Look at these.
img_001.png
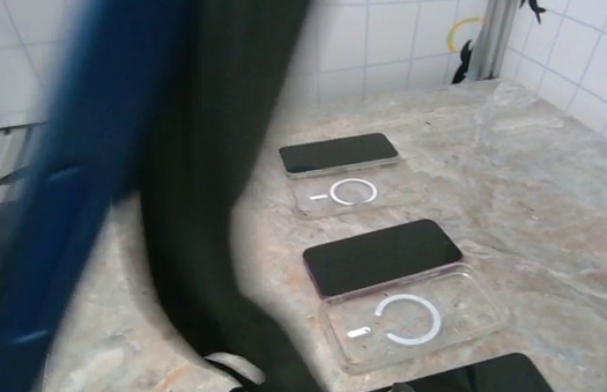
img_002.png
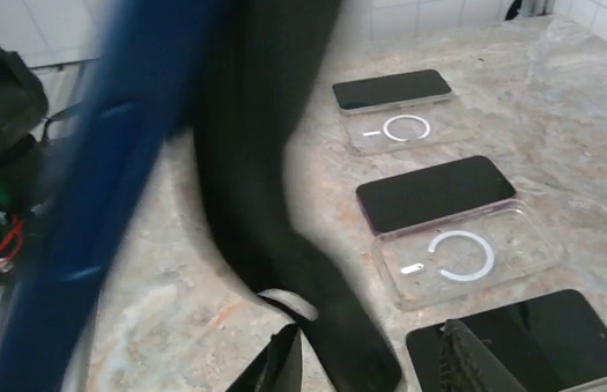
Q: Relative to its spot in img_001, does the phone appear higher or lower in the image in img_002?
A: Higher
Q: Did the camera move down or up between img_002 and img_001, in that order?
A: Up
